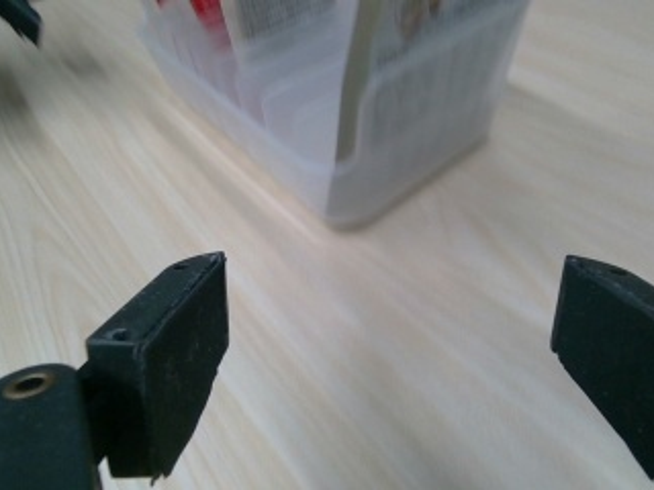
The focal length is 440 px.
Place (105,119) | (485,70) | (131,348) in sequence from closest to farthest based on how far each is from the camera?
(131,348) < (485,70) < (105,119)

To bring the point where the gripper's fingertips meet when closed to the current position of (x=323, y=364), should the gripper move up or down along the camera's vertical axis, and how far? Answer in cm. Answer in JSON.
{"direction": "down", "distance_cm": 4.3}

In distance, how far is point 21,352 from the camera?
218 mm

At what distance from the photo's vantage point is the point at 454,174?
255 mm

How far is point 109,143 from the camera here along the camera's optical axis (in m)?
0.316

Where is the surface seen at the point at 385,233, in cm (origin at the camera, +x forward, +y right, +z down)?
(23.4, 3.1, -0.6)

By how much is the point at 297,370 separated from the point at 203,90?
0.555ft

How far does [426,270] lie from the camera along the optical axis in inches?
8.52

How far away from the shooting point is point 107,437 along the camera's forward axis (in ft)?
0.223

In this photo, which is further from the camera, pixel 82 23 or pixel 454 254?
pixel 82 23

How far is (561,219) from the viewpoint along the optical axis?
0.740 ft

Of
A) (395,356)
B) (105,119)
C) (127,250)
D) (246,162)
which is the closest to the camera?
(395,356)

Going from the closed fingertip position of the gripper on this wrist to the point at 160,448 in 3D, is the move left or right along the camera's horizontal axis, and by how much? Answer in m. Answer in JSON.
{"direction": "left", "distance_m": 0.040}

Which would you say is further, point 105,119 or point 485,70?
point 105,119

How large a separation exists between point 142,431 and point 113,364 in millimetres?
11

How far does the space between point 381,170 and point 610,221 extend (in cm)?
12.2

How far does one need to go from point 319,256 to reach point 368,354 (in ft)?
0.196

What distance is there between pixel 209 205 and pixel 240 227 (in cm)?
2.9

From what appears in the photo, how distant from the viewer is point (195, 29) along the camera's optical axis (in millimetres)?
276

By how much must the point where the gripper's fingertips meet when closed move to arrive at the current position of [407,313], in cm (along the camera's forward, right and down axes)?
(9.1, 2.4, 2.3)

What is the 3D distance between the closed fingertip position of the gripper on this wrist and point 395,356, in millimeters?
88

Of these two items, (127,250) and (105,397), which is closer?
(105,397)

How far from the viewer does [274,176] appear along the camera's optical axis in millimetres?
261

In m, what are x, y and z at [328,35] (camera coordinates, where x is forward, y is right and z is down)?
(0.274, 0.001, -0.130)

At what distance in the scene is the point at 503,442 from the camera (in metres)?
0.165

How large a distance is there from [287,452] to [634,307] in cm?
14.0

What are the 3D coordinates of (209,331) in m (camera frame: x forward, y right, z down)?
(0.088, -0.023, 0.017)
